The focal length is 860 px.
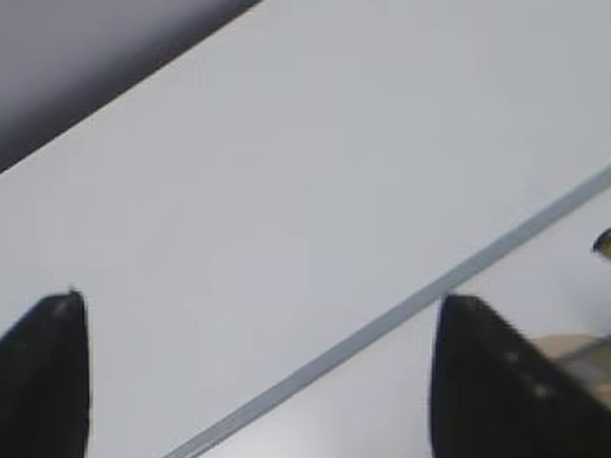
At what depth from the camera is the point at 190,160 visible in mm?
435

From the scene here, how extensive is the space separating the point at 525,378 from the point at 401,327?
0.30 metres

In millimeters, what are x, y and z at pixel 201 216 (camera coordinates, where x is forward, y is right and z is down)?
(424, -52, -6)

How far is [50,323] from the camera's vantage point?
10.6 cm

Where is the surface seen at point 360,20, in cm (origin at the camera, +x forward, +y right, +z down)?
(44.8, 2.9, -11.0)

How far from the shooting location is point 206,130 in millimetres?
439

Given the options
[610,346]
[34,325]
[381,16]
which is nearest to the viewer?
[34,325]

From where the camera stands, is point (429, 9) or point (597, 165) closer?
point (597, 165)

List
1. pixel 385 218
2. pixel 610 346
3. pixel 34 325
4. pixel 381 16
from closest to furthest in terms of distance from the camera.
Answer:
pixel 34 325 < pixel 610 346 < pixel 385 218 < pixel 381 16

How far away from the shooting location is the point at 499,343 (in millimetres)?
105

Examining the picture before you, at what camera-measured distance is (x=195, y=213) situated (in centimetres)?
42.5

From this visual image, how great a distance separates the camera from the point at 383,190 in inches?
16.42

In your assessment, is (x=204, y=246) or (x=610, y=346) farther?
(x=204, y=246)

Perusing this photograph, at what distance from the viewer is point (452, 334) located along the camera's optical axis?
11.0 centimetres

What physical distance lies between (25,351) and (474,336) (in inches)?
2.06

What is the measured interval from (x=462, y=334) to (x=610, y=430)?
0.88 inches

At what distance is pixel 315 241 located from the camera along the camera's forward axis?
0.41m

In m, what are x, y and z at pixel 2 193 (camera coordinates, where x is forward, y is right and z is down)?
(0.442, -0.158, -0.018)

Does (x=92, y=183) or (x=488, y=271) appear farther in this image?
(x=92, y=183)

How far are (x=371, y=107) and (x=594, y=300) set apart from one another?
5.31 inches

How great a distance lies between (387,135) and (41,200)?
18.0 cm

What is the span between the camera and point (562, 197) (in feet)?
1.32

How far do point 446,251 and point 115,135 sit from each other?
0.588 feet
